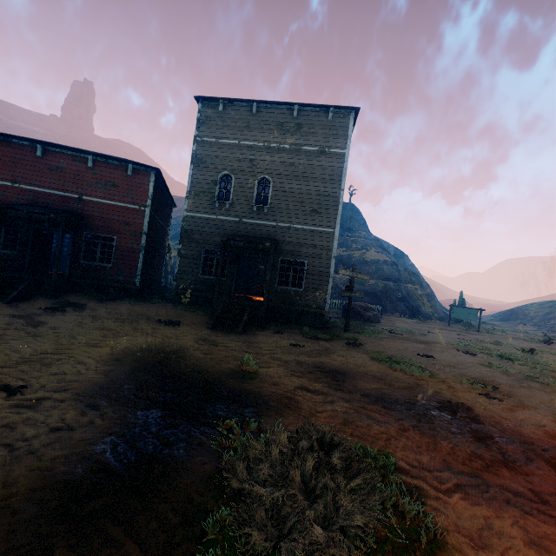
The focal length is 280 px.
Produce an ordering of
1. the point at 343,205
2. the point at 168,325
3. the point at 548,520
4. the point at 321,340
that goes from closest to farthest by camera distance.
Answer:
1. the point at 548,520
2. the point at 168,325
3. the point at 321,340
4. the point at 343,205

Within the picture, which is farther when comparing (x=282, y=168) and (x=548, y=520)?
(x=282, y=168)

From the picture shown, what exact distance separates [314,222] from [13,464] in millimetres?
12910

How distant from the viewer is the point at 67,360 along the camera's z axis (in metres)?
5.46

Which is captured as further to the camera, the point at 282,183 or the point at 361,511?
the point at 282,183

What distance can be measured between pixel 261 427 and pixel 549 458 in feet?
14.9

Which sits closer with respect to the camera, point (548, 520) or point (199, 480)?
point (199, 480)

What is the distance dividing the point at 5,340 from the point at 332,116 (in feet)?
49.6

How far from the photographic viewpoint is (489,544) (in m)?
2.58

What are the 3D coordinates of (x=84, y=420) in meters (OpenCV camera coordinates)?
(-2.44, 1.79, 3.51)

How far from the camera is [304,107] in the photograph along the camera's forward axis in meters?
14.1

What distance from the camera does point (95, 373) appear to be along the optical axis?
5.08m

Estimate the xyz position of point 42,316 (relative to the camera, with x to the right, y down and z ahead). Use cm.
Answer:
(-756, 124, 891)

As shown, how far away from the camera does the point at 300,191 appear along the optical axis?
14.0 metres

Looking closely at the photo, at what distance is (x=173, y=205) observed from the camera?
2194cm

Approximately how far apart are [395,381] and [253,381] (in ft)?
12.9

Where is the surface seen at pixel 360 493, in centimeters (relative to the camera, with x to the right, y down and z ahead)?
(76, 199, 258)

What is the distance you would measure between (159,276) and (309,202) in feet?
41.4

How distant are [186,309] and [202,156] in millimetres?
8042

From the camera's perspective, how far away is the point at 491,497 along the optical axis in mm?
3242

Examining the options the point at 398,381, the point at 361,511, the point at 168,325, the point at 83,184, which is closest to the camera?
the point at 361,511

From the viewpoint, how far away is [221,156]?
1450 centimetres

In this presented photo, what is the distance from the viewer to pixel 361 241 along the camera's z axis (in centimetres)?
4597
